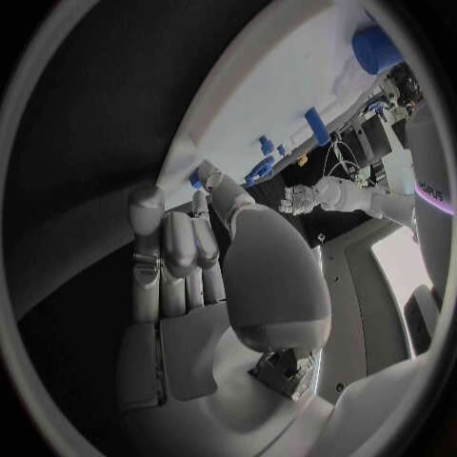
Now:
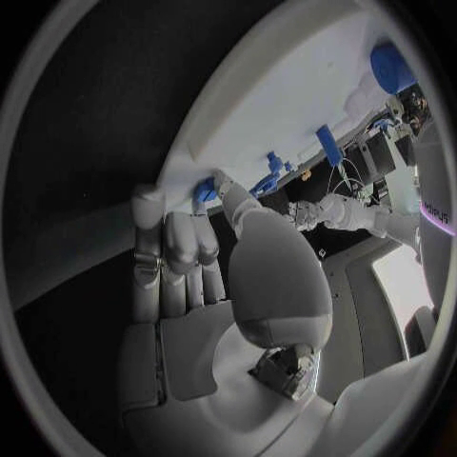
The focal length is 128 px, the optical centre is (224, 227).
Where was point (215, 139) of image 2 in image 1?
[214, 127]
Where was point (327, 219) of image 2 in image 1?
[324, 201]
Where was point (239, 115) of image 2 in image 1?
[234, 105]
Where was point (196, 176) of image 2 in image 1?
[196, 164]
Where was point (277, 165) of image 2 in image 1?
[269, 148]
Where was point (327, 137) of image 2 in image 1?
[315, 119]
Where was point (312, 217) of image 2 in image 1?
[309, 201]
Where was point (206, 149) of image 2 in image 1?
[206, 135]
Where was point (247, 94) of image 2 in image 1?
[239, 87]
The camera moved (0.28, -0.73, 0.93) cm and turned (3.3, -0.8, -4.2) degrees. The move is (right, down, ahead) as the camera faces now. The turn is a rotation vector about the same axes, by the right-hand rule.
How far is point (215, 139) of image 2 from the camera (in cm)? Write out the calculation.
Same point in image 1: (214, 127)
Lens distortion: too large to triangulate
Estimated depth ≈ 5.5 cm
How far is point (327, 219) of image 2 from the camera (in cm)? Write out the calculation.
Same point in image 1: (324, 201)
Lens distortion: too large to triangulate
Estimated depth ≈ 40.4 cm
